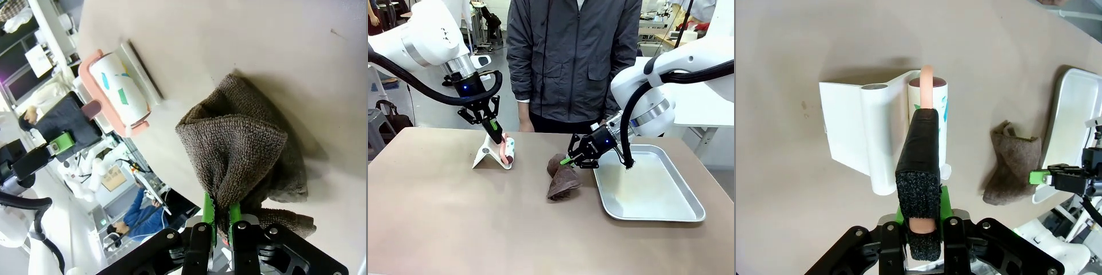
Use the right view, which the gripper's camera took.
Question: Could you work out the distance between the stand located at (850, 131) and the point at (1066, 122)? (Unit: centimeters) Digits only.
Answer: 50.9

Question: What's the z-distance of the stand located at (850, 131) from the camera? (Unit: centimeters) Digits only.
Answer: 21.4

Question: does the point at (778, 91) sit further than 8.2 centimetres away from the lens
(yes/no)
Answer: Yes.

Question: Is the point at (915, 45) more in the foreground than the point at (1070, 45)? (yes/no)
Answer: Yes.

